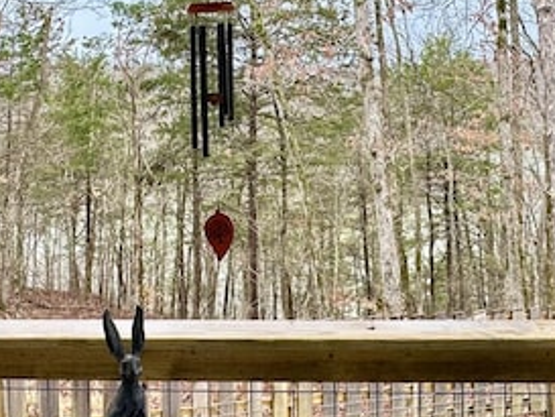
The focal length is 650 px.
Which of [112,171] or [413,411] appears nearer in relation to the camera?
[413,411]

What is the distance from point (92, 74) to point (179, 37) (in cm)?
71

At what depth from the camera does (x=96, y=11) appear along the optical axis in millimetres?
4498

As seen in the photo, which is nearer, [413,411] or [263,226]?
[413,411]

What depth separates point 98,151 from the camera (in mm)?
4804

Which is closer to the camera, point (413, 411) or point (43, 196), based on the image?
point (413, 411)

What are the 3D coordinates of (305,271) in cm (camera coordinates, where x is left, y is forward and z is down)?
(-21, 528, 47)

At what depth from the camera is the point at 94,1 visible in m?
4.49

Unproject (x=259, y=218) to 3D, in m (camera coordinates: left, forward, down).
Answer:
(0.15, 5.07, 0.06)

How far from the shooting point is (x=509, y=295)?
5.32 m

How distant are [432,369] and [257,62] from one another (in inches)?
125

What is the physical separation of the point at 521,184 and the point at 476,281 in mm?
875

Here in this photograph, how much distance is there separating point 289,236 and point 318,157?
0.66 metres

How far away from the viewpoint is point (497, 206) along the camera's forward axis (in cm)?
509

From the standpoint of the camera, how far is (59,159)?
15.8 feet

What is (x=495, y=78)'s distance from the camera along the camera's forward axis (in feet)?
16.0

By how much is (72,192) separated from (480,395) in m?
3.30

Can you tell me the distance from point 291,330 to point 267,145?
3.03 m

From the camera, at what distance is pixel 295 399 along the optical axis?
240 centimetres

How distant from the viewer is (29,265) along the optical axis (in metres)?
5.06

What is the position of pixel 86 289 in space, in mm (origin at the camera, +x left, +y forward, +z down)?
(1525, 5191, 627)
